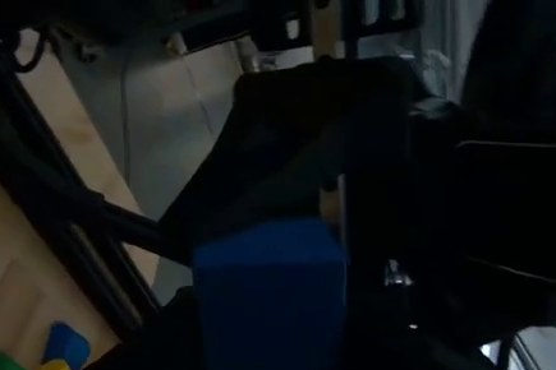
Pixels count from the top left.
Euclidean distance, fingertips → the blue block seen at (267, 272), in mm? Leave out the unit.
29

